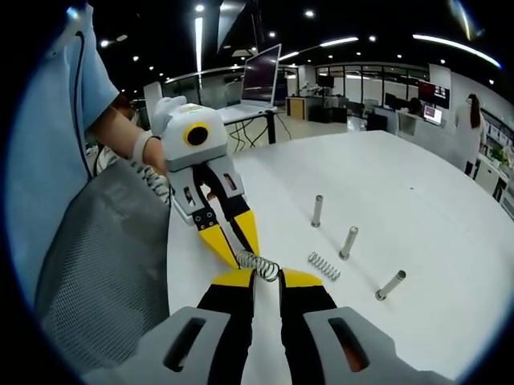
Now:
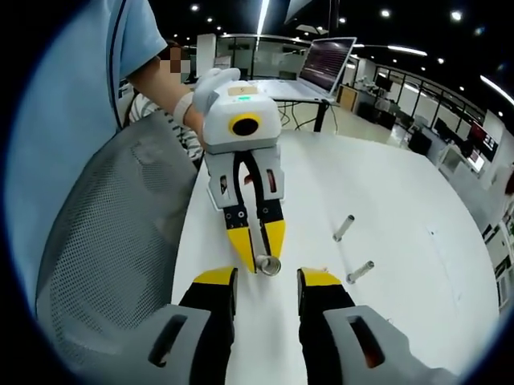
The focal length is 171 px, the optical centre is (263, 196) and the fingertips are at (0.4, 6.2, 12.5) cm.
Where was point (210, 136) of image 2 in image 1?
[169, 152]
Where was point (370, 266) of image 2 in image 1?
[355, 231]
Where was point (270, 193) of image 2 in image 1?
[231, 191]
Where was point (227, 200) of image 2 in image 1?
[194, 206]
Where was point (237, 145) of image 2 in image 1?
[193, 157]
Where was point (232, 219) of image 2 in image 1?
[202, 220]
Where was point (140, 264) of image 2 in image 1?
[133, 302]
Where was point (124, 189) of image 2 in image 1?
[104, 233]
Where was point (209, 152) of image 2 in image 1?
[170, 171]
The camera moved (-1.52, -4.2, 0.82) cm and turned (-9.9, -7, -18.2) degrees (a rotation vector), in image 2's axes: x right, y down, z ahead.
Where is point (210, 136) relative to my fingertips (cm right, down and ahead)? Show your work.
Same point in image 1: (169, 152)
Lens distortion: too large to triangulate
Depth by eye: about 13.1 cm
Right of the camera: about -4.5 cm
Down from the camera: about -4.9 cm
Offset = (right, down, depth) - fingertips = (-4.5, -4.9, 13.1) - (0.4, 6.2, 12.5) = (-4.9, -11.1, 0.6) cm
Would the fingertips close on that exact spot? no
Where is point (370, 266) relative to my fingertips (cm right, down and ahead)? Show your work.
Same point in image 1: (355, 231)
Lens distortion: too large to triangulate
Depth by eye: about 17.3 cm
Right of the camera: about 13.6 cm
Down from the camera: about 9.0 cm
Offset = (right, down, depth) - fingertips = (13.6, 9.0, 17.3) - (0.4, 6.2, 12.5) = (13.2, 2.8, 4.8) cm
Would the fingertips close on that exact spot? no
